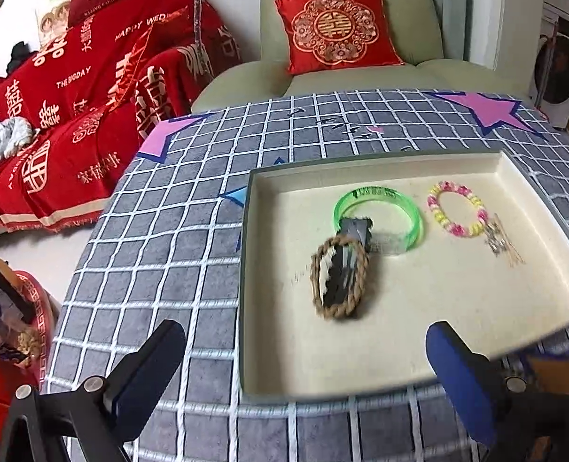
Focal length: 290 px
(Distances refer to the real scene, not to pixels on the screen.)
Report the point-to-point distance between the spot at pixel (113, 304) and the spot at pixel (340, 306). A rough figure will do.

21 cm

Report the point-to-point distance between the spot at pixel (549, 270) and the spot at pixel (424, 356). A rough figure will do.

16 cm

Report the point-to-point distance between the spot at pixel (371, 157) and the spot at pixel (326, 233). A rough figure will do.

9 cm

